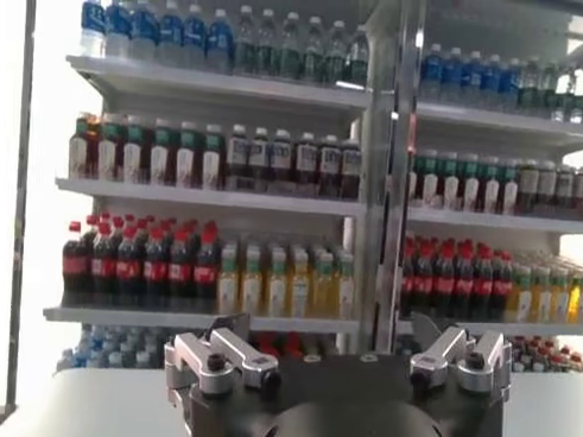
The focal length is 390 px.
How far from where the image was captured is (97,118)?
1.14m

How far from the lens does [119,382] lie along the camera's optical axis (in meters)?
0.57

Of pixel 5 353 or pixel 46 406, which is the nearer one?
pixel 46 406

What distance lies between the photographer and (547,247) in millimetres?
1665

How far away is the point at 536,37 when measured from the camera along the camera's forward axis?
1.48 metres

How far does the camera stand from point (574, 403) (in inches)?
24.02

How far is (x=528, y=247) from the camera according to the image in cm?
165.6

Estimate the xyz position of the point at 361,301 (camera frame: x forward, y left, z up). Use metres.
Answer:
(1.182, -0.215, -0.251)

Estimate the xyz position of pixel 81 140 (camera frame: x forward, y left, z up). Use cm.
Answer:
(112.2, 58.7, 21.7)

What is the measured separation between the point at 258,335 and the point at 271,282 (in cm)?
24.9

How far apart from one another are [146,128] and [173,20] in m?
0.33

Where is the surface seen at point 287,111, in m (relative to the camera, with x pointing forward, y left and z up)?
(1.380, 0.011, 0.375)

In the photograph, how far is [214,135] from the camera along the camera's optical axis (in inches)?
46.16

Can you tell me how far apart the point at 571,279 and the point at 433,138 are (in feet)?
2.29

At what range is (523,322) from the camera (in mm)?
1263

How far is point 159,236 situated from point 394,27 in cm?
92.6

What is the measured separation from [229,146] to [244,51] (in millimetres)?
295

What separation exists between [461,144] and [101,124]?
1275mm

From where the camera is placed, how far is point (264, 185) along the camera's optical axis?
1.20 m

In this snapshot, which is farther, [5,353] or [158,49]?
[5,353]

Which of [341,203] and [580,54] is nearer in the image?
[341,203]

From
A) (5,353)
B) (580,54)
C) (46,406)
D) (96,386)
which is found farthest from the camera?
(5,353)

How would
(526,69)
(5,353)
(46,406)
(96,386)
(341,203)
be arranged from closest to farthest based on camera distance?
(46,406) → (96,386) → (341,203) → (526,69) → (5,353)
